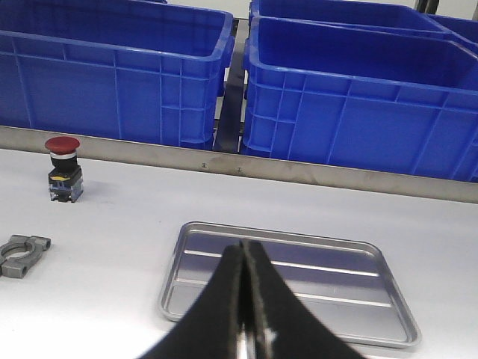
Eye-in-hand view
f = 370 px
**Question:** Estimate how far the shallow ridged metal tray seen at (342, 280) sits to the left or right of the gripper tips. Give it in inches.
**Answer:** Right 4.3 in

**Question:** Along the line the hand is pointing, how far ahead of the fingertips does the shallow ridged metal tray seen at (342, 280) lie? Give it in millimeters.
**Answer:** Around 232 mm

